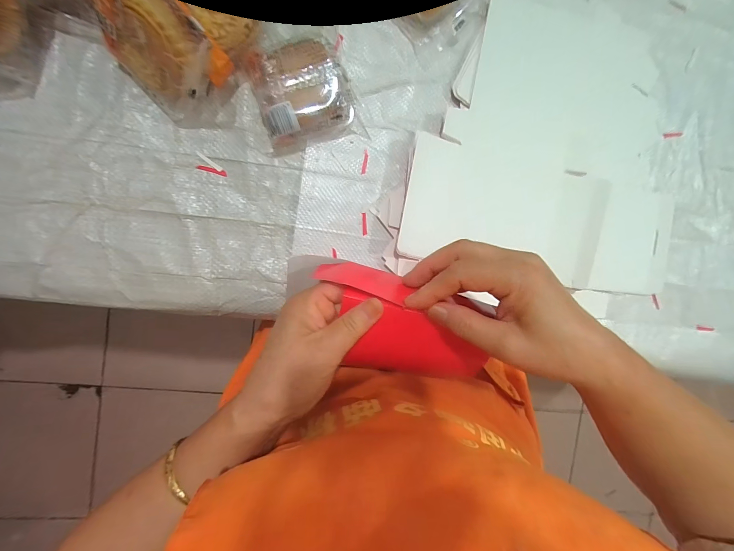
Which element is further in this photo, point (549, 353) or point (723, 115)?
point (723, 115)

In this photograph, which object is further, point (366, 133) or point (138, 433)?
point (138, 433)

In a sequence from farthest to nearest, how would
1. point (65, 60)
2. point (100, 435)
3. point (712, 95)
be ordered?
point (100, 435)
point (712, 95)
point (65, 60)

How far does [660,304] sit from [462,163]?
0.33 meters

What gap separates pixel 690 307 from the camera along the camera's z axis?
0.41 metres

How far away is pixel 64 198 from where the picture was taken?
289mm

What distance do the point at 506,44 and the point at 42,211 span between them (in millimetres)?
493

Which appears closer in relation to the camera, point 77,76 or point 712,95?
point 77,76

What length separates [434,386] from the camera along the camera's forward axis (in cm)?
29.3

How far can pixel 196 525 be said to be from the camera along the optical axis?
139 mm

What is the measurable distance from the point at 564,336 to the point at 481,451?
0.09 metres

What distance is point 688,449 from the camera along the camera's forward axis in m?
0.20

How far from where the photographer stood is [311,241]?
0.33 m

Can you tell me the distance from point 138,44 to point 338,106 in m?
0.16

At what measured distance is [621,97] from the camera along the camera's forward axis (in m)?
0.36

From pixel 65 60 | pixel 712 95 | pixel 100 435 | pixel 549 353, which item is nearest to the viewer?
pixel 549 353

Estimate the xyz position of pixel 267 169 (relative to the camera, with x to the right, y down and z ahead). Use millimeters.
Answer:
(-101, -108, 315)

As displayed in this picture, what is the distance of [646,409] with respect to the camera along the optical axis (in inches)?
7.88

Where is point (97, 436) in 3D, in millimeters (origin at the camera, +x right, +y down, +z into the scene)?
(-827, 493, 949)

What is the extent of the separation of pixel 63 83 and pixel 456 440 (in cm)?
44.1

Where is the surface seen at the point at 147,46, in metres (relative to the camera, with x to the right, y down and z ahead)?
(-0.171, -0.178, 0.241)

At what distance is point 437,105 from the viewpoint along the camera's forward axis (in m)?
0.34

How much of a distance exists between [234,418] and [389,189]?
0.26m
